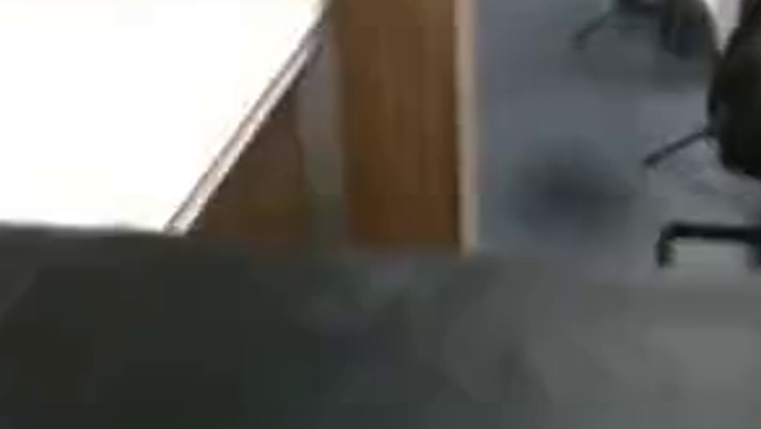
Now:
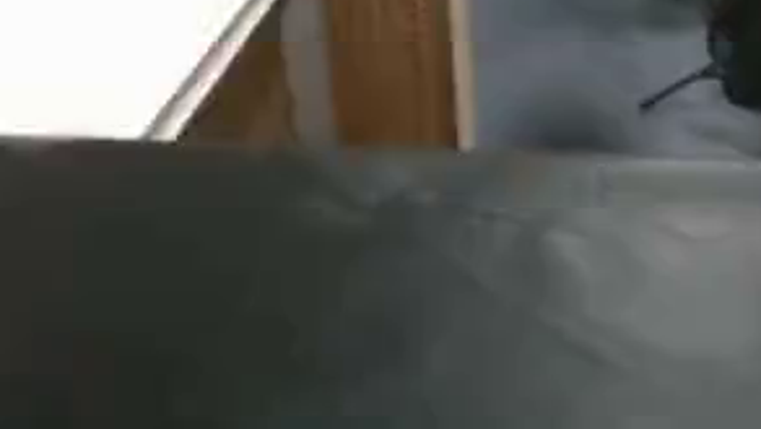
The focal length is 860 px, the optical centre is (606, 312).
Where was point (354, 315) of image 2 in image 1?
[361, 416]
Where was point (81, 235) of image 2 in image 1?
[118, 328]
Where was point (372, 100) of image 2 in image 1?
[382, 164]
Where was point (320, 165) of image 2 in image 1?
[335, 264]
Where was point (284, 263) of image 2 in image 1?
[299, 362]
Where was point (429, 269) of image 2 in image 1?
[430, 372]
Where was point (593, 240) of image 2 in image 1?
[579, 349]
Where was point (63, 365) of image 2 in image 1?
out of view
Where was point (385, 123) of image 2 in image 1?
[393, 187]
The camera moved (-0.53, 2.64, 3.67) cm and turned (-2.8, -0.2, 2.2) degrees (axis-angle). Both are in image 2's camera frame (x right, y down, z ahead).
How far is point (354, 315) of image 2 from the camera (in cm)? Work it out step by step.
Same point in image 1: (361, 416)
Lens distortion: small
With the camera's turn undone = (361, 416) rotated by (2.8, 0.2, -2.2) degrees = (369, 383)
Parallax in y = 383 - 315 = 68 px
Pixels from centre = 383 - 312 = 71 px
Depth = (focal length * move down - pixels from centre * move ahead) / parallax = (860 * 2.64 - 71 * 3.67) / 68 = (2270.4 - 260.57) / 68 = 2009.83 / 68 = 29.6 cm
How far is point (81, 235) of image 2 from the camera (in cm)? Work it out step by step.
Same point in image 1: (118, 328)
Lens distortion: small
With the camera's turn undone = (118, 328) rotated by (2.8, 0.2, -2.2) degrees = (122, 305)
Parallax in y = 305 - 235 = 70 px
Pixels from centre = 305 - 312 = -7 px
Depth = (focal length * move down - pixels from centre * move ahead) / parallax = (860 * 2.64 - (-7) * 3.67) / 70 = (2270.4 - (-25.69)) / 70 = 2296.09 / 70 = 32.8 cm
